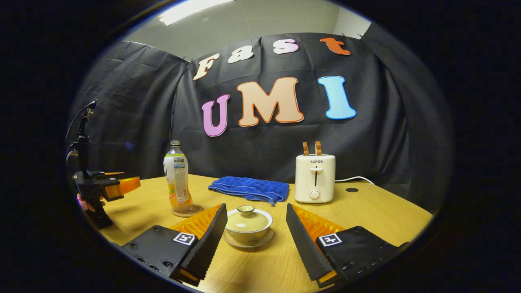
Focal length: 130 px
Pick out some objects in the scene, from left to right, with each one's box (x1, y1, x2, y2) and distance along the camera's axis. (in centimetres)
- plastic drink bottle: [164, 140, 193, 214]; 27.5 cm
- purple letter U: [202, 94, 230, 137]; 90.4 cm
- blue towel: [208, 176, 289, 206]; 47.5 cm
- white saucer: [222, 227, 274, 248]; 17.6 cm
- white lidded bowl: [225, 205, 273, 244]; 17.3 cm
- white letter: [228, 45, 254, 63]; 78.9 cm
- orange letter M: [237, 77, 304, 127]; 68.5 cm
- white toaster: [294, 154, 335, 203]; 36.0 cm
- blue letter I: [318, 76, 357, 119]; 57.3 cm

